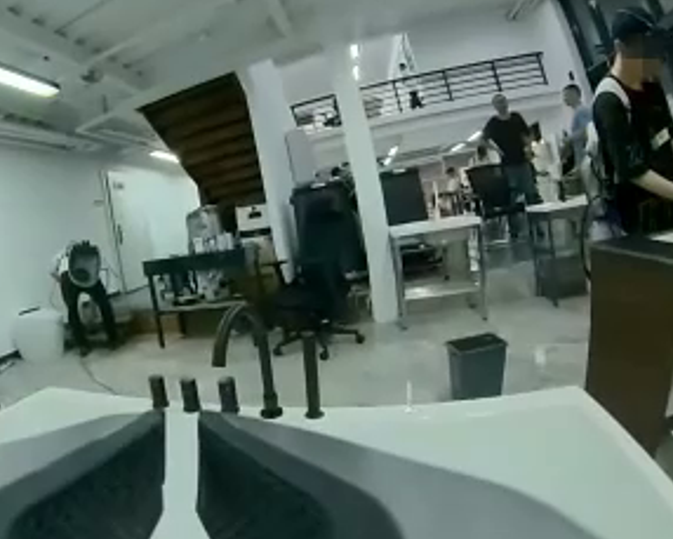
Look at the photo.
range offset pixel column 497, row 180 behind pixel column 22, row 38 (m) = 3.11
farther item, pixel column 203, row 349 vs pixel column 142, row 236 = pixel column 142, row 236
sensor-to-pixel column 264, row 158 distance (m) = 3.60
pixel column 170, row 523 or pixel column 20, row 295 in front = pixel column 170, row 523
